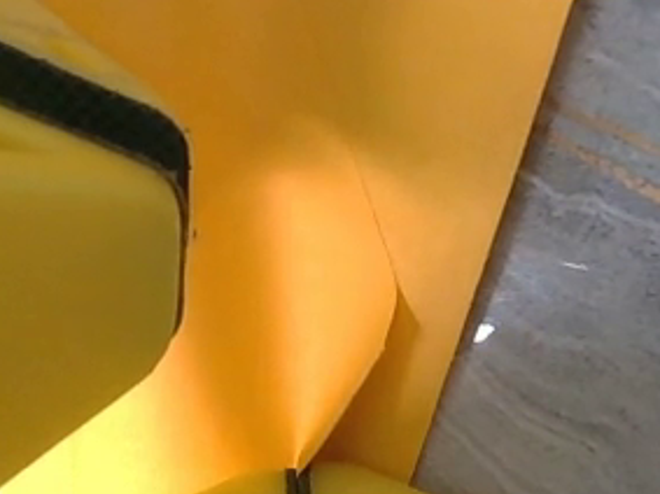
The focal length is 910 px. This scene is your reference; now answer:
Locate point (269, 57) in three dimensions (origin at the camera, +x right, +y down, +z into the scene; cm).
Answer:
(-0.6, -1.9, 8.8)

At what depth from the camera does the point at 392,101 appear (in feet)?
0.264

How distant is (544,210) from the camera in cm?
7.5

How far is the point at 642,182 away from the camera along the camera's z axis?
2.75 inches

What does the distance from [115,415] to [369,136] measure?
0.173 ft

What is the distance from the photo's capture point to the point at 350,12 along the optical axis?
0.081 metres

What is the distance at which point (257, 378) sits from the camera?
0.320 ft

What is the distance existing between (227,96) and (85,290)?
37 millimetres

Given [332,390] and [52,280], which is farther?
[332,390]

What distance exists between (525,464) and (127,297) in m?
0.039

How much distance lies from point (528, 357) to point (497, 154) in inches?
0.69

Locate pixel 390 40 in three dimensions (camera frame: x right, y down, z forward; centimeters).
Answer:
(0.5, -1.8, 7.9)

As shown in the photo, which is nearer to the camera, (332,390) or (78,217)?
(78,217)

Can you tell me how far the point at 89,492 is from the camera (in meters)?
0.122

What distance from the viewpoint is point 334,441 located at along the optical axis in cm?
9.4

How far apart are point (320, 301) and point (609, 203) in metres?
0.030

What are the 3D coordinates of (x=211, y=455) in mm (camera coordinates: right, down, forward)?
(-13, 23, 104)

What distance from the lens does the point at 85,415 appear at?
2.60 inches

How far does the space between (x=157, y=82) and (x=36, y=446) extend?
0.161 ft

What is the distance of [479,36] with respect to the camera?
2.94 inches
